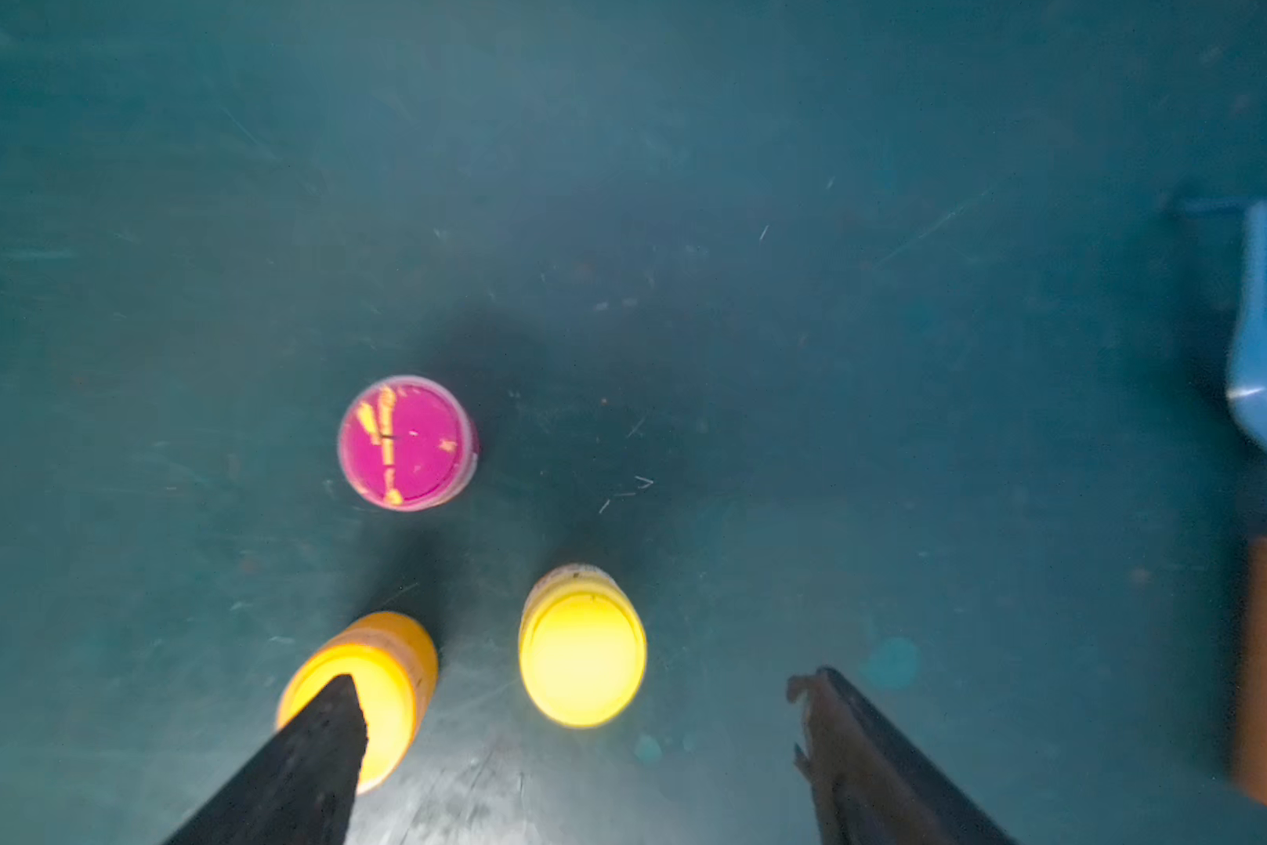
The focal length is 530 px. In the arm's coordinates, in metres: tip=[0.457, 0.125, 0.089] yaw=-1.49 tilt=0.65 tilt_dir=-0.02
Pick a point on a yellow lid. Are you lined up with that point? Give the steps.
Yellow lid: at (579, 633)
Going straight down, the gripper lands at: (562, 651)
Offset right in the picture ≈ 0.004 m
Offset up in the picture ≈ 0.005 m
Picture right, in the arm's axes = (cos(yaw), sin(yaw)) = (cos(-1.49), sin(-1.49)) = (0.081, -0.997)
Picture up, in the arm's axes = (-sin(yaw), cos(yaw)) = (0.997, 0.081)
Move = offset right × picture right + offset up × picture up = 0.004 × (0.081, -0.997) + 0.005 × (0.997, 0.081) = (0.005, -0.004) m
Target = tip + move = (0.457, 0.125) + (0.005, -0.004) = (0.462, 0.121) m
Length of the move = √(0.005² + (-0.004)²) = 0.006 m
Lined up (within 0.02 m)? 0.006 < 0.02, so yes
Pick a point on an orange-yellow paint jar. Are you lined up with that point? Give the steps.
Orange-yellow paint jar: at (380, 650)
Going straight down, the gripper lands at: (562, 651)
Offset right in the picture ≈ -0.047 m
Offset up in the picture ≈ 0.001 m
Picture right, in the arm's axes = (cos(yaw), sin(yaw)) = (cos(-1.49), sin(-1.49)) = (0.081, -0.997)
Picture up, in the arm's axes = (-sin(yaw), cos(yaw)) = (0.997, 0.081)
Move = offset right × picture right + offset up × picture up = -0.047 × (0.081, -0.997) + 0.001 × (0.997, 0.081) = (-0.003, 0.047) m
Target = tip + move = (0.457, 0.125) + (-0.003, 0.047) = (0.454, 0.172) m
Length of the move = √((-0.003)² + 0.047²) = 0.047 m
Lined up (within 0.02 m)? 0.047 ≥ 0.02, so no
